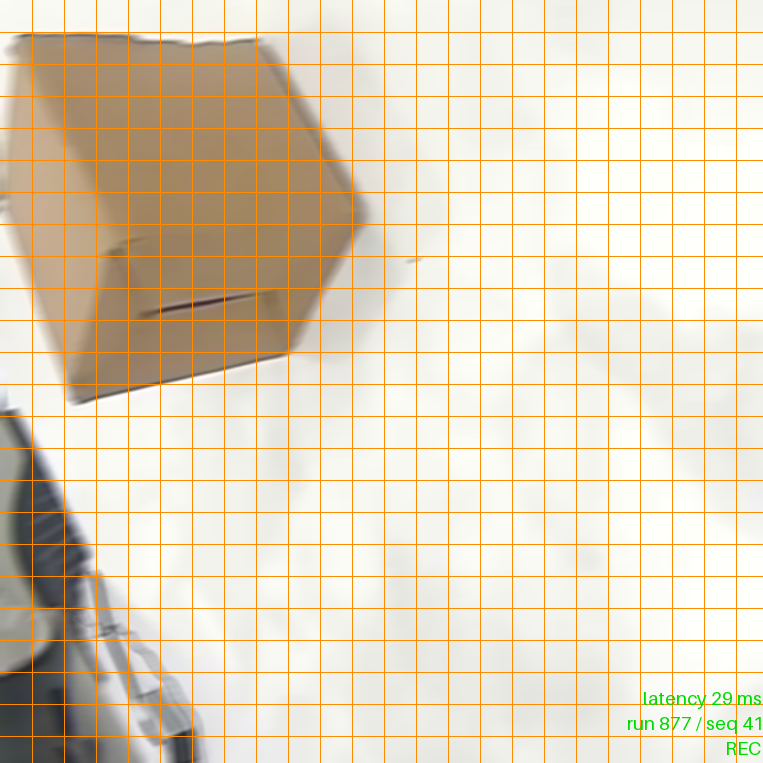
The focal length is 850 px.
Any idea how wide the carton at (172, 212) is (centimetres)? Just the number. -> 10.6
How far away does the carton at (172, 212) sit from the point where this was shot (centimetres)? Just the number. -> 22.9
